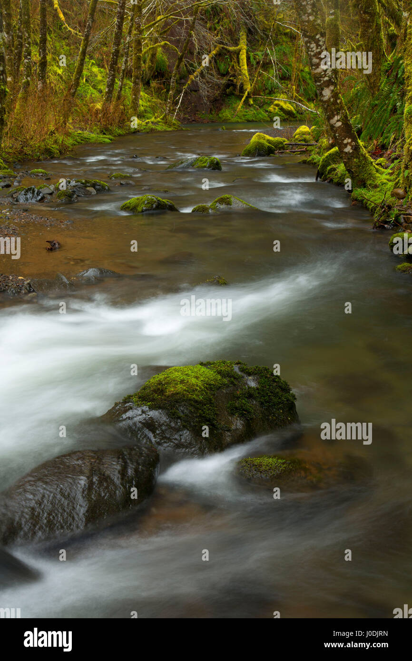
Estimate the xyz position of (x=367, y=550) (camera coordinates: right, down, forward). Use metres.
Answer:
(0.83, 1.14, 2.90)

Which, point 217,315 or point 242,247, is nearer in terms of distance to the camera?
point 217,315

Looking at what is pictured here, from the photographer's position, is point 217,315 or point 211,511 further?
point 217,315

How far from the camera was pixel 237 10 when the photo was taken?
2789 cm

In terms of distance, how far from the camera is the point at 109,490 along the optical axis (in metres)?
3.16

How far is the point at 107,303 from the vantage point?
6281 mm

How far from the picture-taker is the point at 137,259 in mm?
7715

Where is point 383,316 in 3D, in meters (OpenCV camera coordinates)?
(1.92, -0.15, 6.05)

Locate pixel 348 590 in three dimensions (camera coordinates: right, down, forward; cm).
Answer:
(67, 122, 263)

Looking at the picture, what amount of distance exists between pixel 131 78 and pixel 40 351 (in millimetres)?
26940

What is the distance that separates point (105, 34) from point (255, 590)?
26.1 m

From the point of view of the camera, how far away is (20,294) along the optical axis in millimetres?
6328

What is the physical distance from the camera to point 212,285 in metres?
6.87

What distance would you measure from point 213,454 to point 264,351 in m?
1.87

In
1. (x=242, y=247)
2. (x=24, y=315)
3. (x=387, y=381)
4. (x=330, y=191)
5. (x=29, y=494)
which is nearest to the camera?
(x=29, y=494)

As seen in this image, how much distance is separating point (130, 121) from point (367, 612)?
2372 centimetres

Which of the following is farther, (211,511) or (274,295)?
(274,295)

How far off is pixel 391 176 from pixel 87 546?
851cm

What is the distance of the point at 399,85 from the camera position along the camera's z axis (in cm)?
1059

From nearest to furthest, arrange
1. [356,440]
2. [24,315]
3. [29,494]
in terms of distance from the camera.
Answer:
[29,494] → [356,440] → [24,315]

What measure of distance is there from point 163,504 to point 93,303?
11.2ft

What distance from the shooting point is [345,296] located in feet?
22.2

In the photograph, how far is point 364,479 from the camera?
11.5 ft
